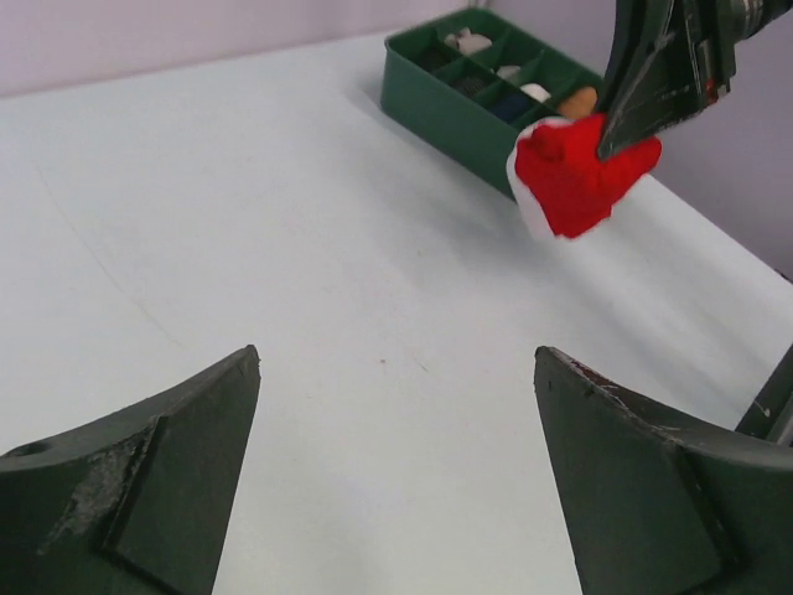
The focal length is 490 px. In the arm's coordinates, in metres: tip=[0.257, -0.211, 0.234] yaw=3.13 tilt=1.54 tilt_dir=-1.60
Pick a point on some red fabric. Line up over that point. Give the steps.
Red fabric: pixel (576, 186)
Spot straight below the gripper: (323, 528)
Gap right in the picture ≈ 0.161 m
Gap up in the picture ≈ 0.219 m
Picture right, in the arm's axes = (cos(yaw), sin(yaw)) = (cos(3.13), sin(3.13)) = (-1.000, 0.012)
Picture up, in the arm's axes = (-sin(yaw), cos(yaw)) = (-0.012, -1.000)
Move = gap right × picture right + gap up × picture up = 0.161 × (-1.000, 0.012) + 0.219 × (-0.012, -1.000) = (-0.164, -0.217) m
New position = tip + move = (0.257, -0.211) + (-0.164, -0.217) = (0.093, -0.428) m
Distance to move = √((-0.164)² + (-0.217)²) = 0.272 m
Already lined up (within 0.02 m)? 0.272 ≥ 0.02, so no
